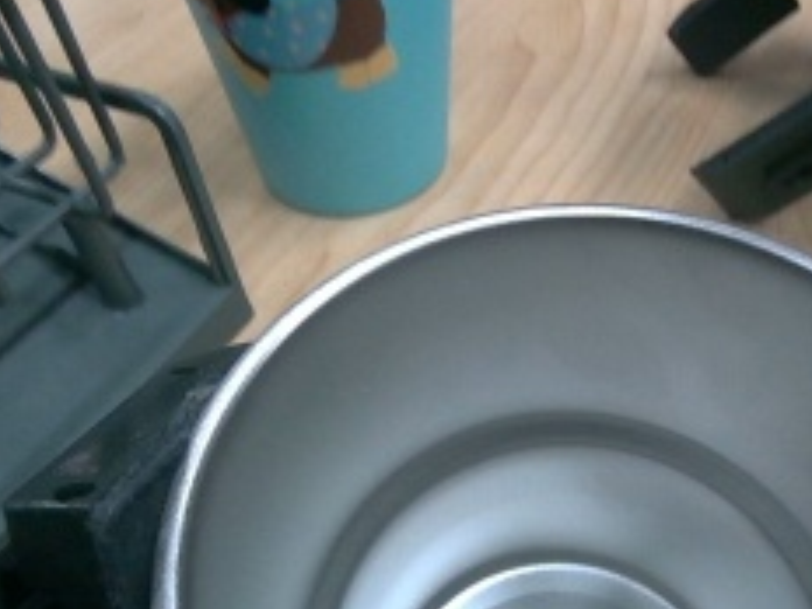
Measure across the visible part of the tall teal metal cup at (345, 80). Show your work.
True size ≈ 5.9 cm
Opposite edges: (222, 80), (446, 80)
Size in the image = 446 − 222 = 224 px
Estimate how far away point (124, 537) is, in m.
0.066
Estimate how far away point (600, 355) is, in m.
0.089
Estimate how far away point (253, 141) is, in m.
0.214
